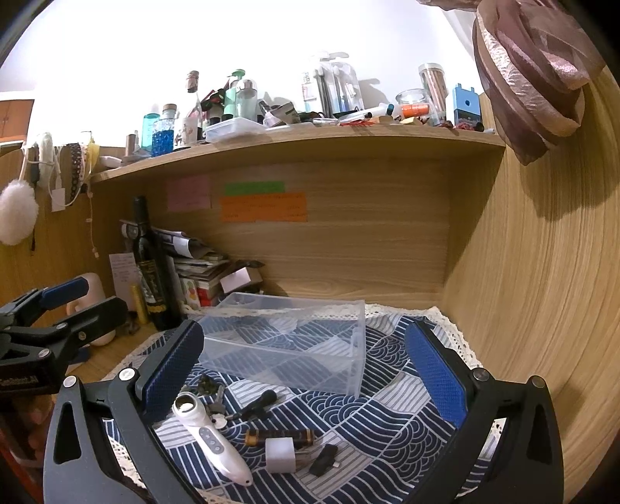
[request] So how much further back is the surface at column 239, row 340 than the surface at column 400, row 371, then? A rough figure will do. Use a full sentence.
[reply] Measured from the camera, the surface at column 239, row 340 sits behind the surface at column 400, row 371 by 98 millimeters.
[request] Could you work out the distance between the surface at column 138, row 206 and the surface at column 400, row 371? A rough figure will do. Use a full sentence.
[reply] The 3D distance between the surface at column 138, row 206 and the surface at column 400, row 371 comes to 559 millimeters.
[request] What's the depth to the surface at column 138, row 206? A rough figure will do. Use a full sentence.
[reply] Seen from the camera, the surface at column 138, row 206 lies at a depth of 388 millimeters.
